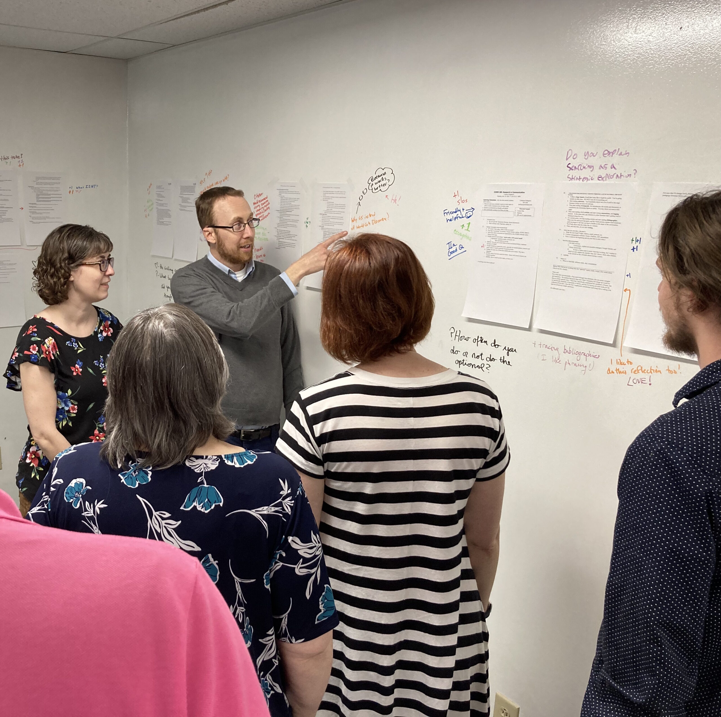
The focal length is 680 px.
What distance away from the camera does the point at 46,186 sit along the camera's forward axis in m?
3.80

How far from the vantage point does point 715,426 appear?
91 centimetres

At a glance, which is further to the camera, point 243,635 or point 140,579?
point 243,635

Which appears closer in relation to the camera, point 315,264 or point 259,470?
point 259,470

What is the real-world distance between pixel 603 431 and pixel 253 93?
2.12 metres

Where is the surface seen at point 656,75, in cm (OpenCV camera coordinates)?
(71, -68, 161)

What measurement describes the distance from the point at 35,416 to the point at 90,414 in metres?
0.19

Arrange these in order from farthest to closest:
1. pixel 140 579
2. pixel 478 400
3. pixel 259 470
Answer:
pixel 478 400, pixel 259 470, pixel 140 579

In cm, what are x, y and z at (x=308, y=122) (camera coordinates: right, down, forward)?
(-21, -95, 271)

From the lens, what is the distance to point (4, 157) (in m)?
3.63

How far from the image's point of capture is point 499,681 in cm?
216

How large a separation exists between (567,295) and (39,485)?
1946 millimetres

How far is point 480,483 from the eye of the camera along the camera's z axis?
4.86ft

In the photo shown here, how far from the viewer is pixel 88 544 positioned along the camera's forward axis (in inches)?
18.5

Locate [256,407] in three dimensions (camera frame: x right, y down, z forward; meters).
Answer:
(-0.42, 0.19, 2.70)

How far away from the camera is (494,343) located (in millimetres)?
2084

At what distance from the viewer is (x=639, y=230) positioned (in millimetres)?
1680

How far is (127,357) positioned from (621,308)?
1.23m

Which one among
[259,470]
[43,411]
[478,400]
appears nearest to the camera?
[259,470]

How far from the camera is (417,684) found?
147 centimetres

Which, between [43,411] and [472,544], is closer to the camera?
[472,544]

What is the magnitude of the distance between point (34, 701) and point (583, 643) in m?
1.75

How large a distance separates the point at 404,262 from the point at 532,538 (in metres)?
1.08
